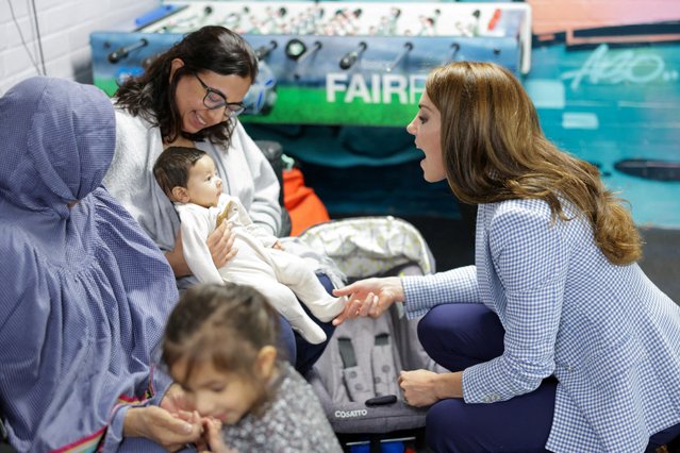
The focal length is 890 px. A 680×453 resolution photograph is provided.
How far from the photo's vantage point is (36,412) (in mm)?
1744

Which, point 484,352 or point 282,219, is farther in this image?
point 282,219

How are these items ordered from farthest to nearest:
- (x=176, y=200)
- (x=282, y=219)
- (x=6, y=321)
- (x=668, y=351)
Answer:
(x=282, y=219)
(x=176, y=200)
(x=668, y=351)
(x=6, y=321)

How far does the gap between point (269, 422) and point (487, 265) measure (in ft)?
2.48

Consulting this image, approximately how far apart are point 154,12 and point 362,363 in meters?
2.10

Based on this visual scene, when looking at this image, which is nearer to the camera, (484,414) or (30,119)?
(30,119)

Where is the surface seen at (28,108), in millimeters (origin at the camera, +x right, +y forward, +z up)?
(-617, 1757, 233)

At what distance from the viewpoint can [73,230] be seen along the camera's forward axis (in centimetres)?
192

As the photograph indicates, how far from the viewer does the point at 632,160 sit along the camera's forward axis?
14.0 feet

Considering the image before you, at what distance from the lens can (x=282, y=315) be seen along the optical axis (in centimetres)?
238

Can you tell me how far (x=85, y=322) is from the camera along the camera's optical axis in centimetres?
183

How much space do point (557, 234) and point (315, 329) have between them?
2.55 ft

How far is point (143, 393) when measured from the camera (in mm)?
1920

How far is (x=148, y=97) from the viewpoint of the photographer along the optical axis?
249 cm

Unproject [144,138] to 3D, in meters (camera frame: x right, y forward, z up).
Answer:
(-0.54, 2.44, 0.24)

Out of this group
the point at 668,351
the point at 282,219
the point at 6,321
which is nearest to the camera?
the point at 6,321

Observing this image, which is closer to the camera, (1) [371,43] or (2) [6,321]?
(2) [6,321]

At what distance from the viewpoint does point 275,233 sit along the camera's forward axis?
277cm

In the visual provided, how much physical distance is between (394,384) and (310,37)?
153 centimetres

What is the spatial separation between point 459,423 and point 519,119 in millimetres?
732

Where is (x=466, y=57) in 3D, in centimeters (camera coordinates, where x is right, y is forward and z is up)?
(49, 342, 65)

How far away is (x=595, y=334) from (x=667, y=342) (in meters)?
0.19

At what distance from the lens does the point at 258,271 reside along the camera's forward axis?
2.40 m
